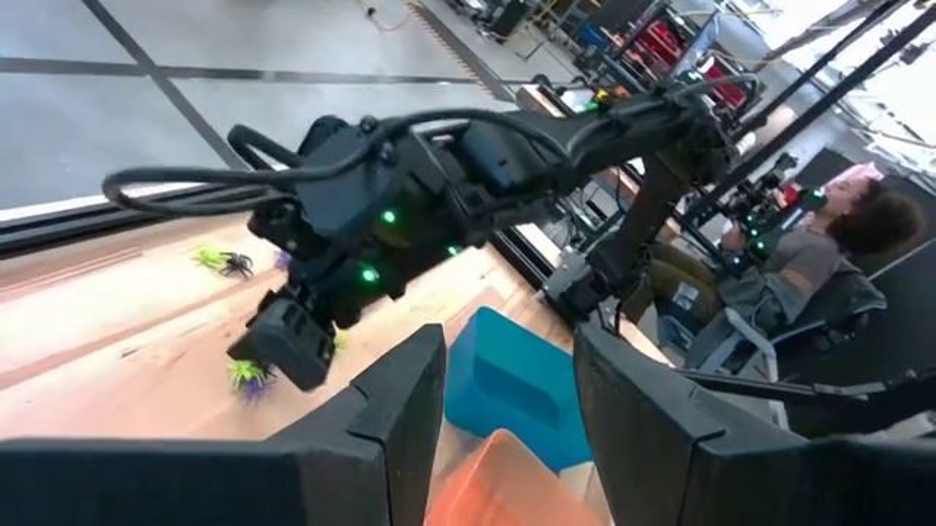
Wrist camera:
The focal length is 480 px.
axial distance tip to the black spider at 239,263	13 inches
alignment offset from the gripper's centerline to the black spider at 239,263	left by 9 inches; down by 4 inches
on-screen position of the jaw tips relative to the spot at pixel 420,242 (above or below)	below
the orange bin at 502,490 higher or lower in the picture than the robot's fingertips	lower
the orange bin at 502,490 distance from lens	18 inches
